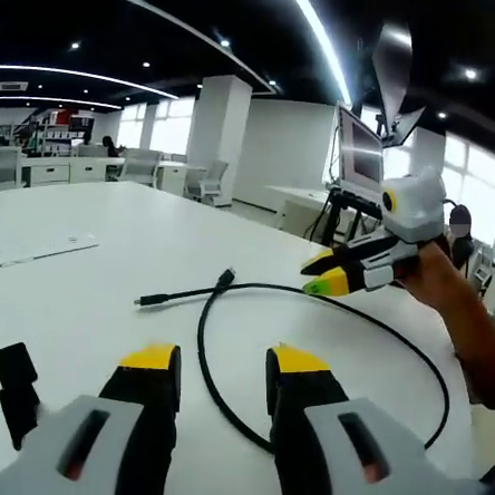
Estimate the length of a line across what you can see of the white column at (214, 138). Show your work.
Physical size ≈ 96.9 cm
Opposite edges: (190, 134), (241, 143)
Size in pixels = √((241 − 190)² + (143 − 134)²) = 52 px
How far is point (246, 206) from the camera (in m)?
4.961
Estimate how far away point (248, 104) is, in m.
4.092
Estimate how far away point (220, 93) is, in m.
3.725
